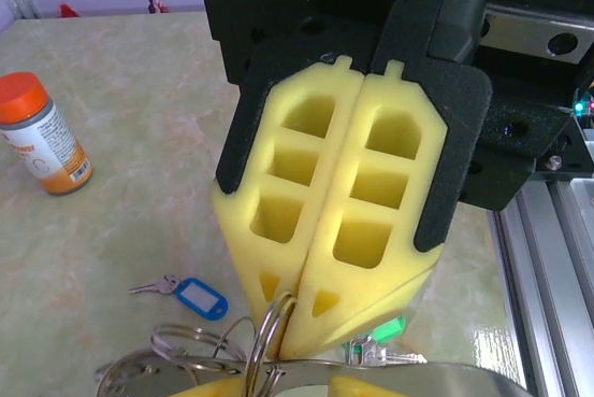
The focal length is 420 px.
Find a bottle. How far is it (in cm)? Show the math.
Position in the image: (15, 99)
Opposite edges: (15, 149), (61, 116)
Span in the image = sqrt((61 - 15)**2 + (149 - 116)**2) = 57 px
Physical span ~ 5.1 cm
Depth = focal length * physical span / span in the image = 420 * 5.1 / 57 = 37.6 cm
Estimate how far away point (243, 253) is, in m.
0.090
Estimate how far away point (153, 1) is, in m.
0.724
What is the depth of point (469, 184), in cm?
13.6
